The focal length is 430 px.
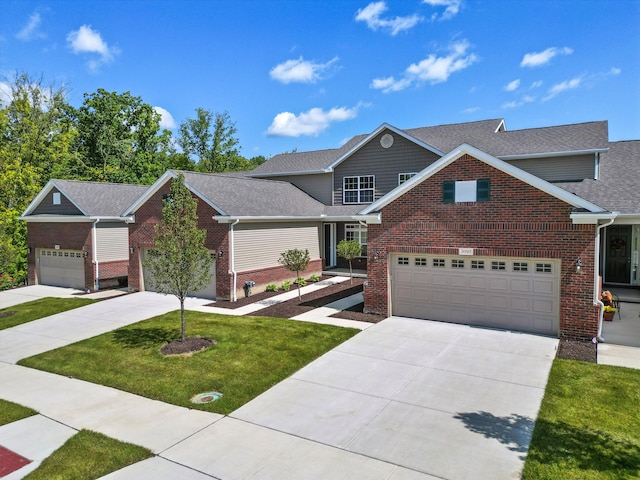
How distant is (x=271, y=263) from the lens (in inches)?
777

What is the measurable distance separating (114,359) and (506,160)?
55.8ft

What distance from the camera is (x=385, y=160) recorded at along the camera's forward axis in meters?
22.7

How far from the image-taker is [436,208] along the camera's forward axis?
1313cm

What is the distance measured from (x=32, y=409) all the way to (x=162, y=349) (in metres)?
3.48

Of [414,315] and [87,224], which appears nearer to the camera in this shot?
[414,315]

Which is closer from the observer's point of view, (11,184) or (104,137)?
(11,184)

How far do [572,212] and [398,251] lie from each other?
196 inches

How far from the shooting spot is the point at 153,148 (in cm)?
4106

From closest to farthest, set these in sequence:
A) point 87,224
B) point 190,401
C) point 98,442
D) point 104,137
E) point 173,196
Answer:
point 98,442
point 190,401
point 173,196
point 87,224
point 104,137

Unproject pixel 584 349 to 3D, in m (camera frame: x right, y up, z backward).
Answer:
(6.56, -2.71, -10.73)

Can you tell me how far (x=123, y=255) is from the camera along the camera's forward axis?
913 inches

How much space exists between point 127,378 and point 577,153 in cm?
1761

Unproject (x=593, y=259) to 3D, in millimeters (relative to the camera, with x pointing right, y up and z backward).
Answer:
(6947, -495, -11000)

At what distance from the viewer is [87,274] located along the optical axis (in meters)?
21.8

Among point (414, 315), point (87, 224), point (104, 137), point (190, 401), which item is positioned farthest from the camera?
point (104, 137)

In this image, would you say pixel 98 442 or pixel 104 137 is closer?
pixel 98 442

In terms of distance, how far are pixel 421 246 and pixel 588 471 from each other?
8.21m

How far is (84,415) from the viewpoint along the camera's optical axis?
26.7ft

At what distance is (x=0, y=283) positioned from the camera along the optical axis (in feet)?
78.4

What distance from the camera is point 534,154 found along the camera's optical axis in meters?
18.2

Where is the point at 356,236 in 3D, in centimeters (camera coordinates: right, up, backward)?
(202, 19, -2394)

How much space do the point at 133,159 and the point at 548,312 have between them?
123ft
